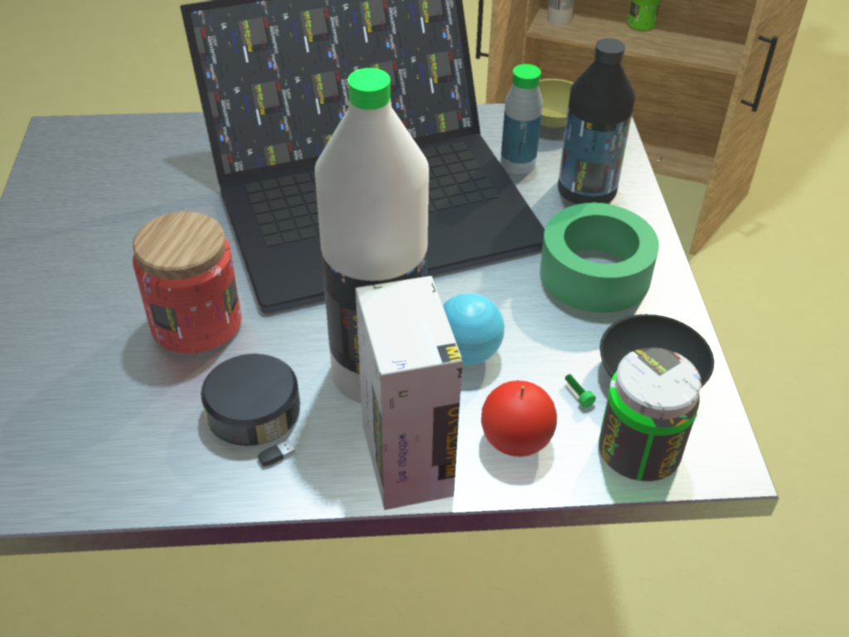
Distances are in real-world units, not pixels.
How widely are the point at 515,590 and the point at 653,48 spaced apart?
1311 mm

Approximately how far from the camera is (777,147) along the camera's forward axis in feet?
8.389

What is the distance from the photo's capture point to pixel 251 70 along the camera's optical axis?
108.4cm

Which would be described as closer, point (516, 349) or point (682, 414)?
point (682, 414)

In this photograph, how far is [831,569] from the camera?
1682 mm

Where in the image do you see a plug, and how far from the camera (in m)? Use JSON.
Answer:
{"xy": [276, 453], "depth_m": 0.846}

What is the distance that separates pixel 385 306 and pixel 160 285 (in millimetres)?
241

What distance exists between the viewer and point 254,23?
1074 millimetres

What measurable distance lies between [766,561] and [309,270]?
1.091m

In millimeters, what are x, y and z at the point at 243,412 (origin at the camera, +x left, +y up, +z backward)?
(155, -81, -841)

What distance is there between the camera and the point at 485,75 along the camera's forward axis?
278.8cm

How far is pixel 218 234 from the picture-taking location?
2.922ft

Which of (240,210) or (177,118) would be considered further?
(177,118)

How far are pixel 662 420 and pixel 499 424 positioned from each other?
0.132 m

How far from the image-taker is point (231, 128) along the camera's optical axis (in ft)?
3.585

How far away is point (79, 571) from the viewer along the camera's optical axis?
1.662 meters

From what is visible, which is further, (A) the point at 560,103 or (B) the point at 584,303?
(A) the point at 560,103

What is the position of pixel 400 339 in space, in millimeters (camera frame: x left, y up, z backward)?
(17, -15, -719)
